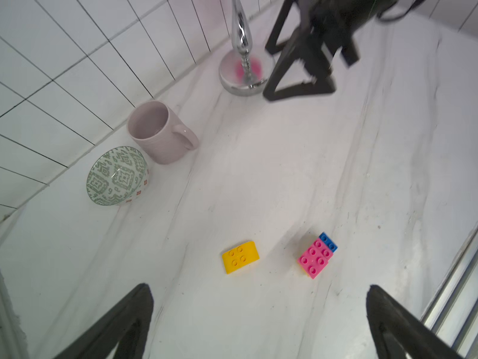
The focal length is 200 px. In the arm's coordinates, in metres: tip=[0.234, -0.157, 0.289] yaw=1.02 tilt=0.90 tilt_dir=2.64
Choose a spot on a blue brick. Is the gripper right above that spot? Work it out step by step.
Blue brick: pixel (323, 236)
Going straight down, the gripper lands at: (271, 284)
Gap right in the picture ≈ 0.085 m
Gap up in the picture ≈ 0.064 m
Picture right, in the arm's axes = (cos(yaw), sin(yaw)) = (cos(1.02), sin(1.02)) = (0.523, 0.852)
Picture up, in the arm's axes = (-sin(yaw), cos(yaw)) = (-0.852, 0.523)
Move = gap right * picture right + gap up * picture up = 0.085 * (0.523, 0.852) + 0.064 * (-0.852, 0.523) = (-0.010, 0.106) m
Target = tip + move = (0.234, -0.157) + (-0.010, 0.106) = (0.224, -0.051) m
Length of the move = sqrt((-0.010)^2 + 0.106^2) = 0.106 m
Lined up (within 0.02 m)? 0.106 >= 0.02, so no
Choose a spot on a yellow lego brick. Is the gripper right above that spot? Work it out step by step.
Yellow lego brick: pixel (237, 257)
Going straight down, the gripper lands at: (271, 284)
Gap right in the picture ≈ -0.057 m
Gap up in the picture ≈ 0.039 m
Picture right, in the arm's axes = (cos(yaw), sin(yaw)) = (cos(1.02), sin(1.02)) = (0.523, 0.852)
Picture up, in the arm's axes = (-sin(yaw), cos(yaw)) = (-0.852, 0.523)
Move = gap right * picture right + gap up * picture up = -0.057 * (0.523, 0.852) + 0.039 * (-0.852, 0.523) = (-0.063, -0.028) m
Target = tip + move = (0.234, -0.157) + (-0.063, -0.028) = (0.171, -0.185) m
Length of the move = sqrt((-0.063)^2 + (-0.028)^2) = 0.069 m
Lined up (within 0.02 m)? 0.069 >= 0.02, so no
